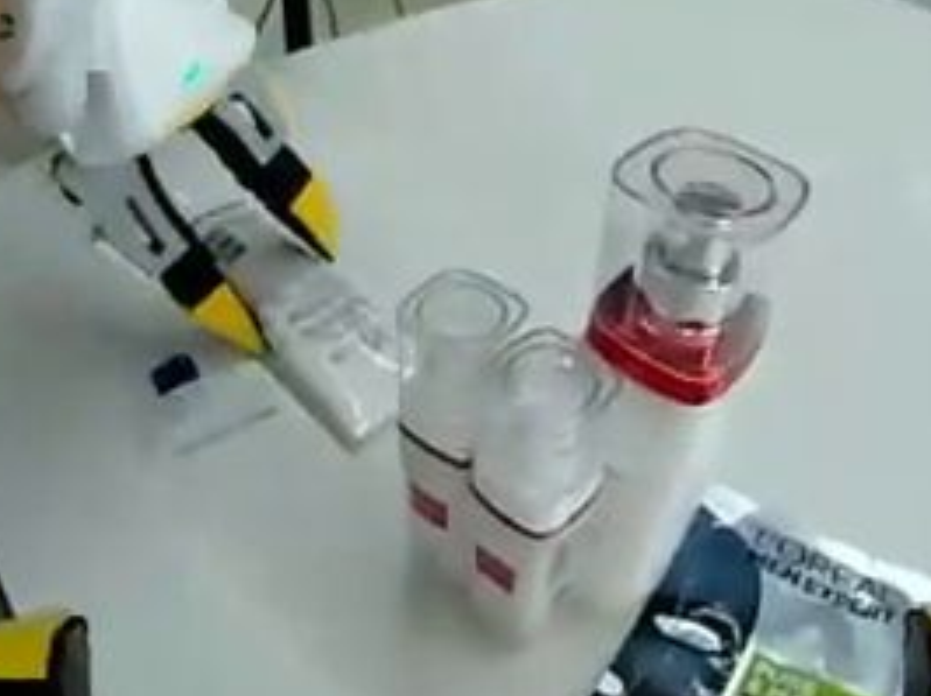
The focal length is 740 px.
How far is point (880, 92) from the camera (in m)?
0.620
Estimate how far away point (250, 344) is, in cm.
32.5
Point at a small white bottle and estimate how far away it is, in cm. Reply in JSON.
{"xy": [533, 477], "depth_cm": 17.2}
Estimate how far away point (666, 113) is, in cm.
54.3
